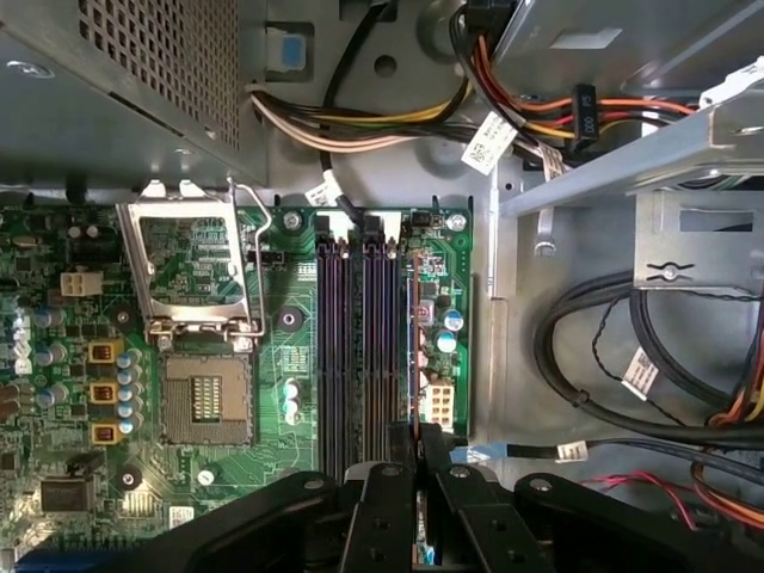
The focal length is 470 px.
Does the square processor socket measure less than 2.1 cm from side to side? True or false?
False
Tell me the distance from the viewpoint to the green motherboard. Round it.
21 cm
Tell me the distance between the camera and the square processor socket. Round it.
21 cm
